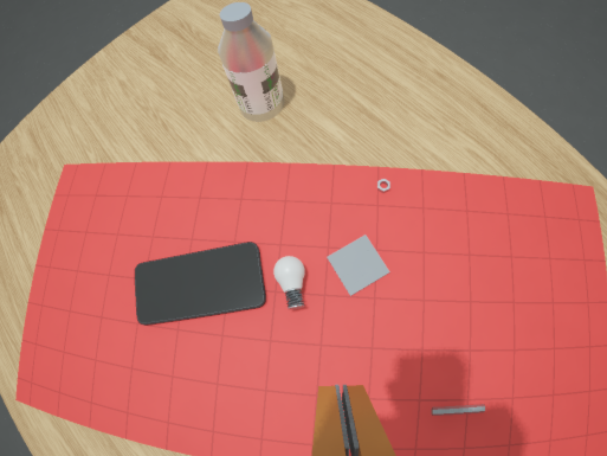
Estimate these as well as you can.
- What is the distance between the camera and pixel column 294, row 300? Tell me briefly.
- Somewhere near 35.0 cm.
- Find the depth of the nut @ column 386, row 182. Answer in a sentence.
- The camera is 40.1 cm from the nut @ column 386, row 182.
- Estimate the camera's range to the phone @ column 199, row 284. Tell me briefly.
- Approximately 37.8 cm.
